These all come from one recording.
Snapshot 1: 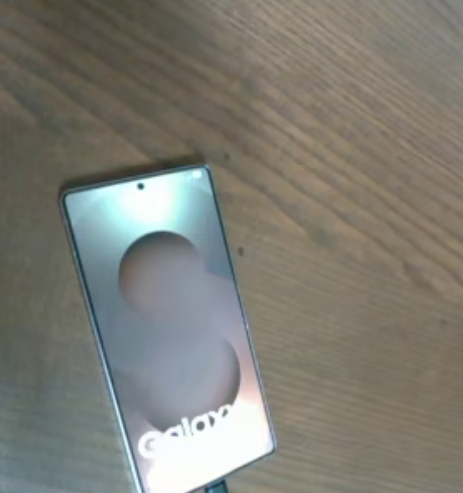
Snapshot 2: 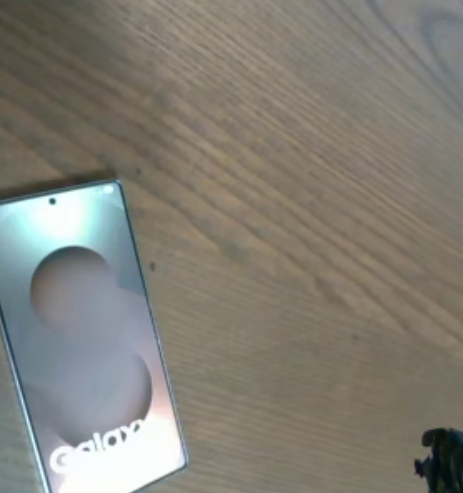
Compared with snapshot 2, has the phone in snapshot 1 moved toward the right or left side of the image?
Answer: Right
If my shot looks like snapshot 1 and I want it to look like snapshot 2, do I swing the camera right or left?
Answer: Right
